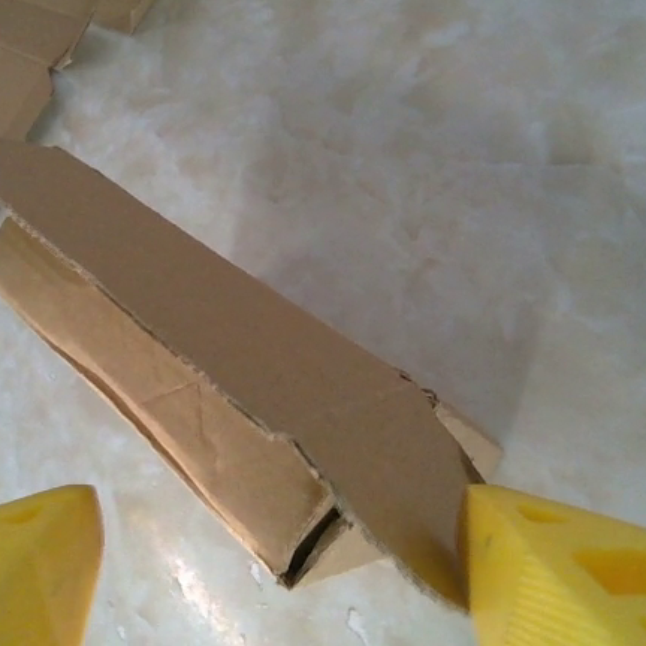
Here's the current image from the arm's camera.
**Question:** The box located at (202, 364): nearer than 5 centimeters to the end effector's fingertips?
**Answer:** yes

